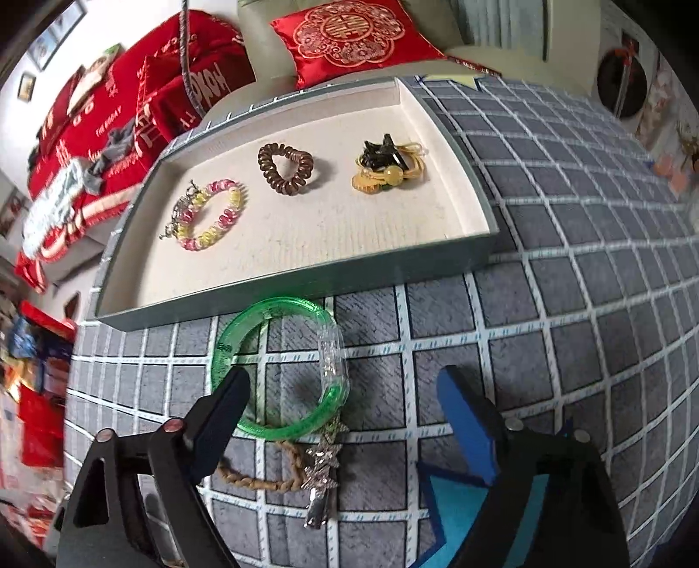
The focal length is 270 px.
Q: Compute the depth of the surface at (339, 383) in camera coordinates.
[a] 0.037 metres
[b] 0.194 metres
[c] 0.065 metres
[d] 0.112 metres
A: d
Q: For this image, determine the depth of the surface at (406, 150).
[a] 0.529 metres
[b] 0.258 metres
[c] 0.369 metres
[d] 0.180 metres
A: d
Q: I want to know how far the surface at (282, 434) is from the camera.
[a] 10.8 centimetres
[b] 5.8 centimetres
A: a
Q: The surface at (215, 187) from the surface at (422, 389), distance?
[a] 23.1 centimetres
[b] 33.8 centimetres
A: a
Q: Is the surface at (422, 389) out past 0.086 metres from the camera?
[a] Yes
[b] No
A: a
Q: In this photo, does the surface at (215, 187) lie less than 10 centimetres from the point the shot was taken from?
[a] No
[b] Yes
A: a
